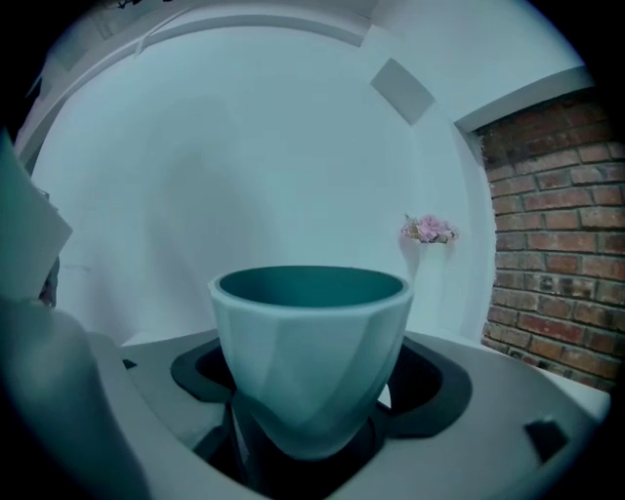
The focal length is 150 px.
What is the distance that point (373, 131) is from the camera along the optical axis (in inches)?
13.50

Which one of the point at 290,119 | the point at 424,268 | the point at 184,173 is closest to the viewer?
the point at 184,173

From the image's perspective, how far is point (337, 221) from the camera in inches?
12.74

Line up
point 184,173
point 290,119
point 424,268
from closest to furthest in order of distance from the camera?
point 184,173
point 290,119
point 424,268

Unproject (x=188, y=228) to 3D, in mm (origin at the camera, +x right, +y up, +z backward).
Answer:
(-248, 46, -244)

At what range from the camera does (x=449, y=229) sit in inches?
10.41

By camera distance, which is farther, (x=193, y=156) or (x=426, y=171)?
(x=426, y=171)

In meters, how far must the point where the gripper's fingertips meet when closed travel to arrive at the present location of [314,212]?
0.245

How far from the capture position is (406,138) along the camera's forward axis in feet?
1.242

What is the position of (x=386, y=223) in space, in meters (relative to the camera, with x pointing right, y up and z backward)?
(0.192, 0.073, -0.359)

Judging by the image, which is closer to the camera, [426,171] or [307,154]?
[307,154]

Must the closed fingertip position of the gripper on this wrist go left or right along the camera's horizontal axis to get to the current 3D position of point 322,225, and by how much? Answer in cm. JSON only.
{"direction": "right", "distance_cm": 2.9}

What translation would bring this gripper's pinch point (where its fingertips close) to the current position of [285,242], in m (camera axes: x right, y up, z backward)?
(-0.048, 0.070, -0.190)

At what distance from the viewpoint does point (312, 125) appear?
0.298 m

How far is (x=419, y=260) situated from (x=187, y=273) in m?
0.546

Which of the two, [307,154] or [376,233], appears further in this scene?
[376,233]

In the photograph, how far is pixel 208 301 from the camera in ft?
0.853

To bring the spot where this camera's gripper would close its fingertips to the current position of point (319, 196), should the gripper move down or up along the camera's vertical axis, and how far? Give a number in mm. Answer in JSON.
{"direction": "up", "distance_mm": 172}

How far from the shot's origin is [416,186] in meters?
0.388

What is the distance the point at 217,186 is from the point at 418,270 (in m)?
0.520

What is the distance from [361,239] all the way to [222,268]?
31.3 centimetres

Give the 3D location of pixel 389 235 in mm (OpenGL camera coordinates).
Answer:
(202, 40, -364)

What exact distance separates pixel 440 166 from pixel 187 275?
692 millimetres

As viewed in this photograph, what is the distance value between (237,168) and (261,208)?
0.102 meters

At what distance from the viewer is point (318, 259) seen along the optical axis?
0.317 metres

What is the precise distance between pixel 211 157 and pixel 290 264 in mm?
287

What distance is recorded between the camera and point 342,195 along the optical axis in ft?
1.064
